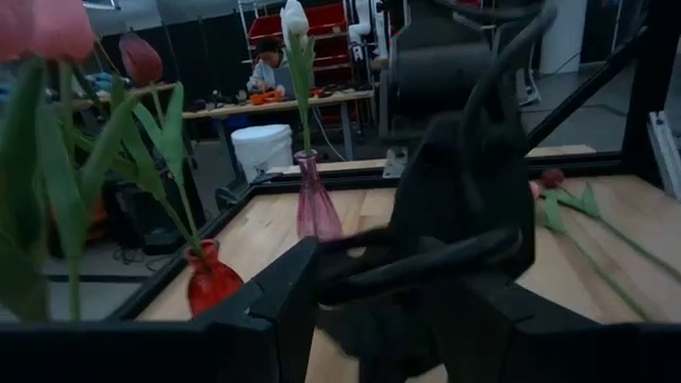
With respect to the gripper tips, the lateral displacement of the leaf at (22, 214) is 0.134 meters left.
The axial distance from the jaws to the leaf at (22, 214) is 0.024 meters.
